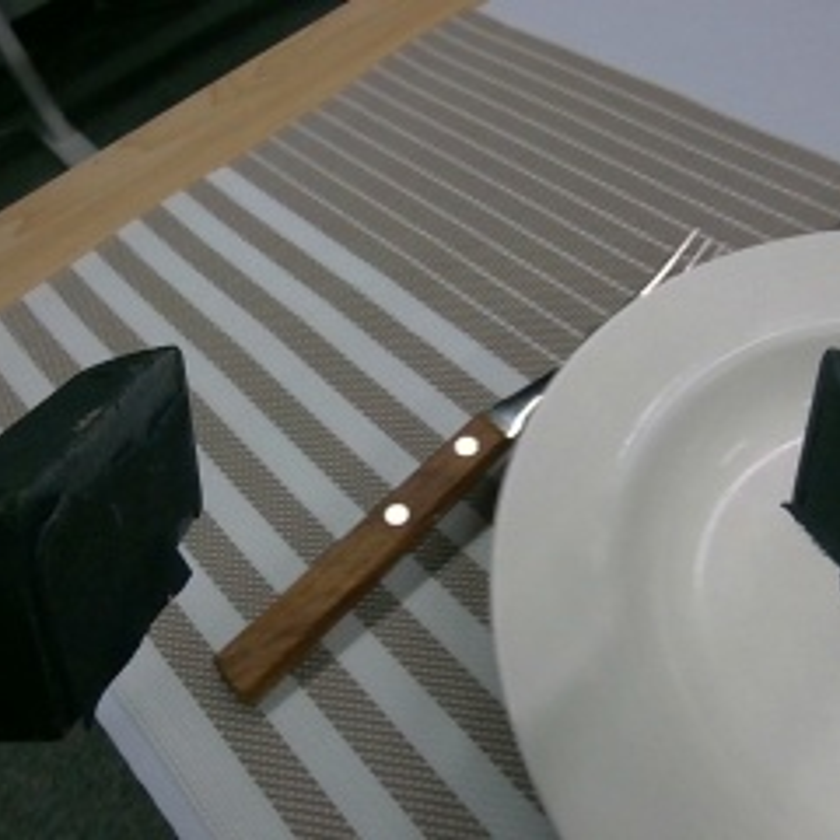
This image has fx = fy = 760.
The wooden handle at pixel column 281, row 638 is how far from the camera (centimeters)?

The camera is 19.4 centimeters from the wooden handle at pixel column 281, row 638.

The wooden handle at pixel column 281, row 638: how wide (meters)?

Roughly 0.015 meters.

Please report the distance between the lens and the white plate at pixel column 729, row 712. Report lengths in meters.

That's 0.173 meters.

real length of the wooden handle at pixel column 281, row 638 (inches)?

About 3.8 inches, I think.

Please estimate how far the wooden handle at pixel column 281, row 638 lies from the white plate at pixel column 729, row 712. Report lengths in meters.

I get 0.110 meters.

